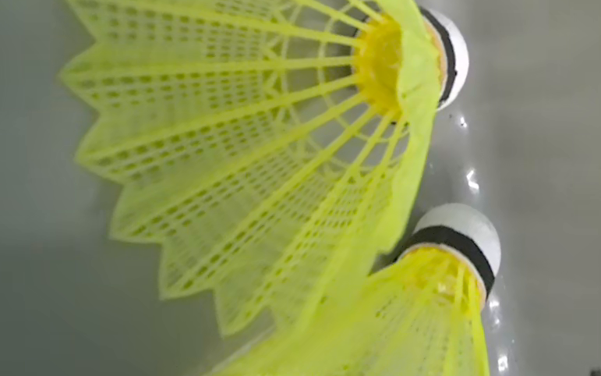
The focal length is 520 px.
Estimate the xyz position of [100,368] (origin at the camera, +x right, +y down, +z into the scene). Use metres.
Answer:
(-0.031, 0.028, 0.111)

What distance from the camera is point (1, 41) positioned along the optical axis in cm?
9.6

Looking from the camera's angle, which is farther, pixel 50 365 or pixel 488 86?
pixel 488 86

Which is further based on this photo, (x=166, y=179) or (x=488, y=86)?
(x=488, y=86)

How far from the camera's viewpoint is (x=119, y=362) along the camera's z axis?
0.371 ft

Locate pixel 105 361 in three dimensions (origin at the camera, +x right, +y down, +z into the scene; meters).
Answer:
(-0.031, 0.027, 0.112)

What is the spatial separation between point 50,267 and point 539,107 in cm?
11.4

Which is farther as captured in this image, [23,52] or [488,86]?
[488,86]

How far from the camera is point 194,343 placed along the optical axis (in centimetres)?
12.0

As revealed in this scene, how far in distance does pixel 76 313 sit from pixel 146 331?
12mm

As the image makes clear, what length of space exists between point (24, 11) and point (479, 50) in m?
0.104

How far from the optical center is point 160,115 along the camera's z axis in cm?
10.6

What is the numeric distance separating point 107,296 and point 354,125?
0.056m

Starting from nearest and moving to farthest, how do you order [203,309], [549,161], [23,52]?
1. [23,52]
2. [203,309]
3. [549,161]

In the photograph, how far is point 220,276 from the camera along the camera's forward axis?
115 millimetres

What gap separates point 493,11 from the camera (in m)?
0.136

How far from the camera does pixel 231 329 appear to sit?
0.389 ft

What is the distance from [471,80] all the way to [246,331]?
86 mm

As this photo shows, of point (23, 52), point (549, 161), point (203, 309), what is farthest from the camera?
point (549, 161)

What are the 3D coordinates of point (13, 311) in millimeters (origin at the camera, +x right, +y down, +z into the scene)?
(-41, 16, 104)

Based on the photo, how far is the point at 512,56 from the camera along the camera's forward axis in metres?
0.137

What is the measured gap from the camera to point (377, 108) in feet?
0.418
